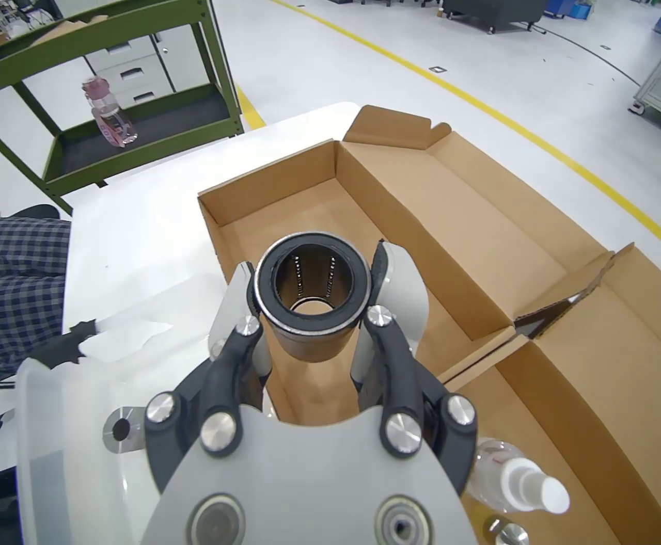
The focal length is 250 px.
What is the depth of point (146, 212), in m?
0.41
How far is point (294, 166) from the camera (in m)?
0.35
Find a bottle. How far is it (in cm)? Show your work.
Location: (113, 124)
Edges: (95, 119), (118, 105)
Span in pixels = √((118 - 95)² + (119 - 105)²) = 27 px
True span ≈ 8.6 cm
Depth = focal length · true span / span in pixels = 250 · 8.6 / 27 = 79.6 cm
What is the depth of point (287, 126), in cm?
48.9
